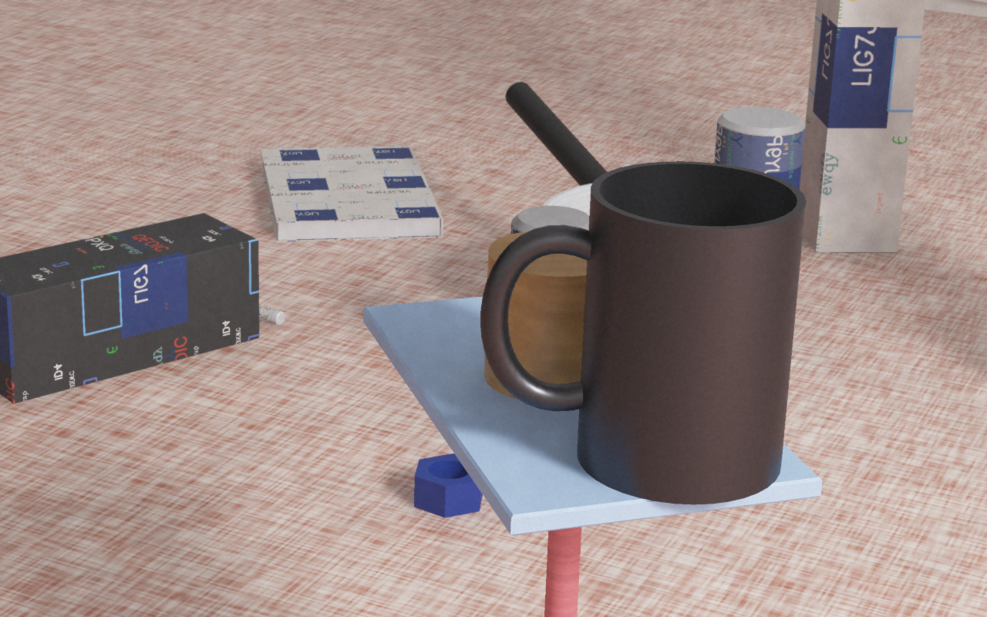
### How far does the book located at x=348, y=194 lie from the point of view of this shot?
1.65 m

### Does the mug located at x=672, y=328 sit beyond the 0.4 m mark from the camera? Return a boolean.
true

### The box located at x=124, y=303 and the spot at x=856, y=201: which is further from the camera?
the spot at x=856, y=201

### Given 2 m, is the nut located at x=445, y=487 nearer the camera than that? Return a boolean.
true

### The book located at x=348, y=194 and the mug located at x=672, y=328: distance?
1.00 m

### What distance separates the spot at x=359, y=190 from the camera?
1.66 m

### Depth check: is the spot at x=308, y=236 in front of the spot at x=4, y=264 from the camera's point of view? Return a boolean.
false

